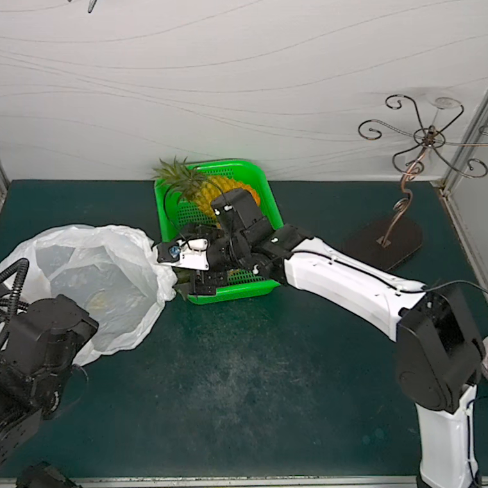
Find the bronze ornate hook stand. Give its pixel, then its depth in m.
(397, 234), 1.072 m
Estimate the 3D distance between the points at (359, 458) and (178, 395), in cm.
33.7
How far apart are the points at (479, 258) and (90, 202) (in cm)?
98.1
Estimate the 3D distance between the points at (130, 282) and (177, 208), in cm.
23.5
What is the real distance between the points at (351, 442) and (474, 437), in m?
0.262
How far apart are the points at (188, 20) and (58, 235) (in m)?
0.501
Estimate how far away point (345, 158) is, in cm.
122.0
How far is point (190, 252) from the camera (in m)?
0.748
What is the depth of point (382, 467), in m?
0.810
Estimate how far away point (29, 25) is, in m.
0.935
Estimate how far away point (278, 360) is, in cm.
93.0
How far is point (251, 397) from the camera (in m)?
0.881
